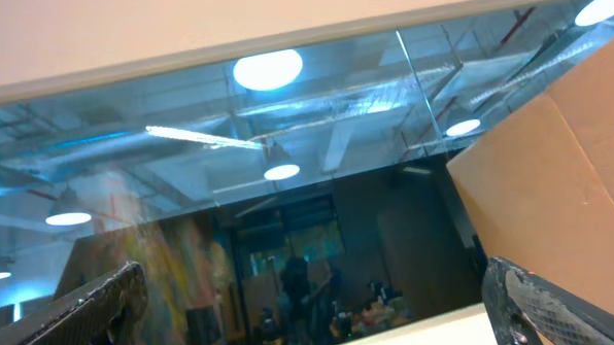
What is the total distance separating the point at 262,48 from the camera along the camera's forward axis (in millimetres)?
1211

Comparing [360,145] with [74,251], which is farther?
[360,145]

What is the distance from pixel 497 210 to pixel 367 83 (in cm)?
220.8

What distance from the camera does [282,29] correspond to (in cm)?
119.2

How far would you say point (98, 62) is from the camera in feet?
3.647

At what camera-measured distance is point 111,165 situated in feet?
9.101

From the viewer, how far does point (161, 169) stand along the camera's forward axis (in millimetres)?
3058

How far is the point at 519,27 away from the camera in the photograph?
8.471ft

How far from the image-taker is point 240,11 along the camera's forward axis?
3.896 ft

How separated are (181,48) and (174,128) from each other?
5.430ft

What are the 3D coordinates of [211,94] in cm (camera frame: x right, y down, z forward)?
(-74.3, -61.2, 260.5)

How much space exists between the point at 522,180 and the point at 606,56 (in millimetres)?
294

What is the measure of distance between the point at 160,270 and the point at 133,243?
0.110 m

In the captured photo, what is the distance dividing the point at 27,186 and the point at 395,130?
127.15 inches

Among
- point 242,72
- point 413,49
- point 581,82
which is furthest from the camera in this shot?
point 413,49

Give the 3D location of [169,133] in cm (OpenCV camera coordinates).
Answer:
(-110.2, -31.5, 267.8)

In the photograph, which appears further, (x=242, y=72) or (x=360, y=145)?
(x=360, y=145)

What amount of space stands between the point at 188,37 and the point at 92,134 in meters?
1.779

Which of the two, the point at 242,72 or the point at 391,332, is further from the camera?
the point at 242,72

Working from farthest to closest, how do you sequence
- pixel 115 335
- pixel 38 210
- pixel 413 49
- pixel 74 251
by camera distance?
pixel 38 210 > pixel 413 49 > pixel 74 251 > pixel 115 335

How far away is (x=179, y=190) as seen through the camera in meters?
3.357

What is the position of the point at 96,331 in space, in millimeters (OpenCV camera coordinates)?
(-47, 35, 74)

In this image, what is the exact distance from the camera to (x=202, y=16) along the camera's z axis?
117.2 cm
